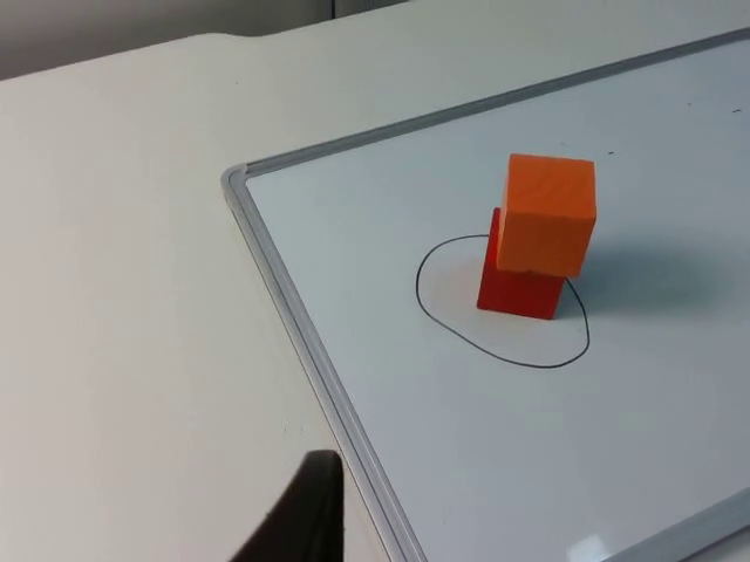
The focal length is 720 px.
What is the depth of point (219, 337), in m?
0.481
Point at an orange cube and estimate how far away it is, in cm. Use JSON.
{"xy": [547, 216], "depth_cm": 40.4}
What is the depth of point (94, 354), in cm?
47.3
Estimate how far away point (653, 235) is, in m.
0.533
